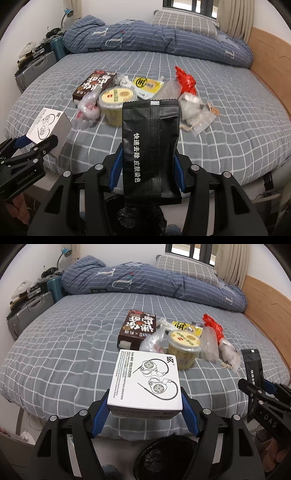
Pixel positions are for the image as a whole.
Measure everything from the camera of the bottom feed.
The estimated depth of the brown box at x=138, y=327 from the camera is 0.282 m.
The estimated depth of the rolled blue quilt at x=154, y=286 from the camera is 0.673 m.
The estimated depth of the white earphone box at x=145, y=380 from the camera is 0.108 m.
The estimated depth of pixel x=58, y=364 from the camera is 0.230 m.
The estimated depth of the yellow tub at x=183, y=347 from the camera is 0.215 m.
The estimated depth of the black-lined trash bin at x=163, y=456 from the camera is 0.464 m.
